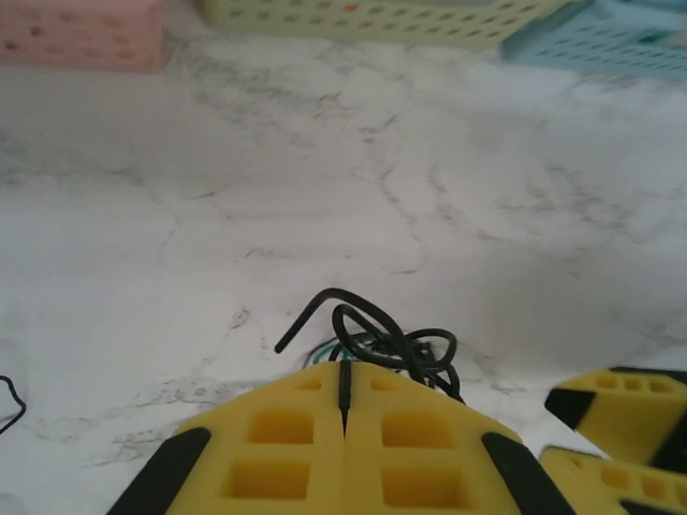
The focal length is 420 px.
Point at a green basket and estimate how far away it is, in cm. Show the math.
Position in the image: (476, 26)
Edges: (209, 24), (525, 24)
Size in the image = 525 - 209 = 316 px
Actual size: about 18.8 cm
Distance = focal length * actual size / size in the image = 420 * 18.8 / 316 = 25.0 cm
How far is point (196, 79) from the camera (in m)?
0.23
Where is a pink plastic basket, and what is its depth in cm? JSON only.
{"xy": [97, 34], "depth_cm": 17.6}
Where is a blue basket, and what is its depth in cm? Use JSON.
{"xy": [602, 37], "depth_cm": 26.1}
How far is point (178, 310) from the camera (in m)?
0.22
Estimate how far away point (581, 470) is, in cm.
17.2
